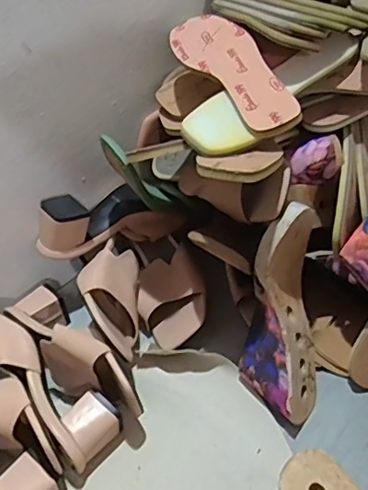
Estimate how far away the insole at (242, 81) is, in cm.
60.6
